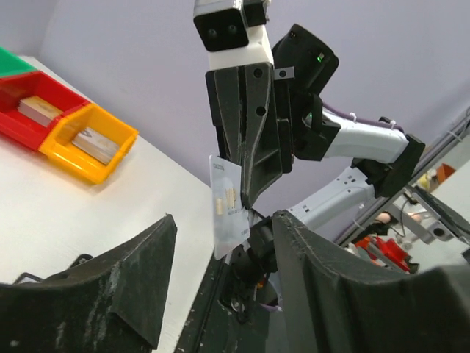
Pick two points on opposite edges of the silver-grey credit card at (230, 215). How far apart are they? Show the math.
True span ≈ 5.5 cm
Edges: (227, 160), (232, 249)
Span in the image = √((232 − 227)² + (249 − 160)²) = 89 px
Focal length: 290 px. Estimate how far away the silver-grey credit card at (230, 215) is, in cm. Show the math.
Depth = focal length × true span ÷ span in the image = 290 × 5.5 ÷ 89 = 17.9 cm
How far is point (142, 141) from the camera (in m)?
0.82
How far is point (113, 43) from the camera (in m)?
0.79
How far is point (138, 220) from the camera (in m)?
0.57
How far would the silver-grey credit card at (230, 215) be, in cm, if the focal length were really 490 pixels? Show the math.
Depth = focal length × true span ÷ span in the image = 490 × 5.5 ÷ 89 = 30.3 cm
